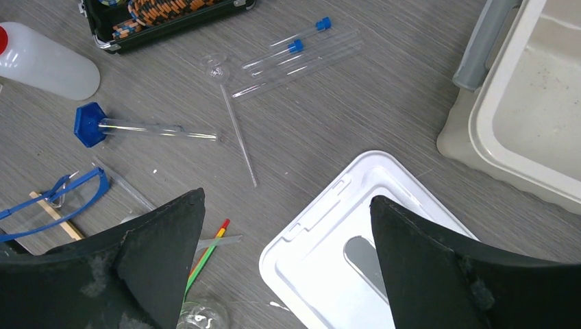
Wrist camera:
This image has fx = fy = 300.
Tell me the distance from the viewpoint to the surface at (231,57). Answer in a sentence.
The surface at (231,57) is at a depth of 38.8 centimeters.

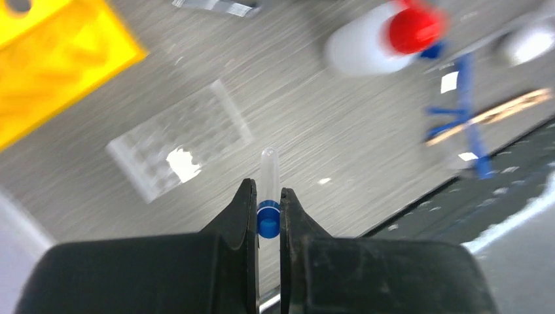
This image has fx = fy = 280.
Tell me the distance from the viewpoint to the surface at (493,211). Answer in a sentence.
The surface at (493,211) is at a depth of 42.6 centimeters.

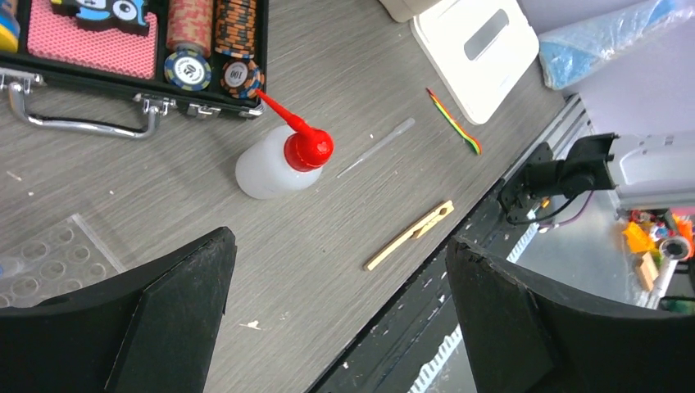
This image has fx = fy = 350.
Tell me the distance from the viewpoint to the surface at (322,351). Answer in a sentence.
The surface at (322,351) is at a depth of 41.3 centimeters.

